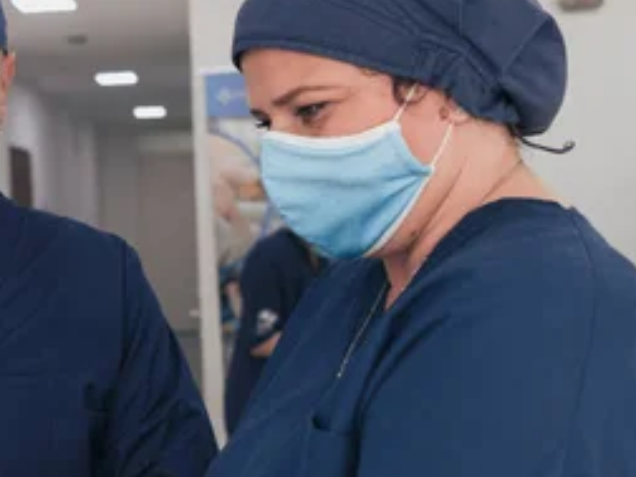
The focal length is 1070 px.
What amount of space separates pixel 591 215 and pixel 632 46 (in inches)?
33.3

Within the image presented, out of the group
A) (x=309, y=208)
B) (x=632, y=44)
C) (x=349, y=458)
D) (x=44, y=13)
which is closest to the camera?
(x=349, y=458)

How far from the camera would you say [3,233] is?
126 centimetres

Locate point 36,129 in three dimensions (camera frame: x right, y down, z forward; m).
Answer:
(-2.67, -1.04, 9.92)

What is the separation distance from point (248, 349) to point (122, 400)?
2.94m

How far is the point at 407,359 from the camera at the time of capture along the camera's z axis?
70cm

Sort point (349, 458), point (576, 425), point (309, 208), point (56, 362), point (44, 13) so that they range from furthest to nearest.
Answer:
1. point (44, 13)
2. point (56, 362)
3. point (309, 208)
4. point (349, 458)
5. point (576, 425)

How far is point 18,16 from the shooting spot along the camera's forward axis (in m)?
6.57

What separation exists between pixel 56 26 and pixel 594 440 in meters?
6.78

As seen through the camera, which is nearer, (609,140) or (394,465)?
(394,465)

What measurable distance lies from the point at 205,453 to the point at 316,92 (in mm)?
587

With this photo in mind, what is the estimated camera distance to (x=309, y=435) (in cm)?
78

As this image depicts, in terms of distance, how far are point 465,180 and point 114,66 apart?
27.1 feet

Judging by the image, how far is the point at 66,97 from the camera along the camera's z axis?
10478mm

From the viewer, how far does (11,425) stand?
3.79 feet

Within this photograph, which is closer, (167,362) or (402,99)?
(402,99)

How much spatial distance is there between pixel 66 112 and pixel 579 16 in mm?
7320

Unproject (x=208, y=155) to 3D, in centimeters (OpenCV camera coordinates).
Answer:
(-55, -42, 535)

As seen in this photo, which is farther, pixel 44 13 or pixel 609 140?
pixel 44 13

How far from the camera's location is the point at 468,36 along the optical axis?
0.79 metres

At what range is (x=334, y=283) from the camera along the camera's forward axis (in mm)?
1068

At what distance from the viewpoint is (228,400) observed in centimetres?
445

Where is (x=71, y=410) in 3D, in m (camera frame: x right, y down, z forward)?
(-0.28, 0.20, 1.19)
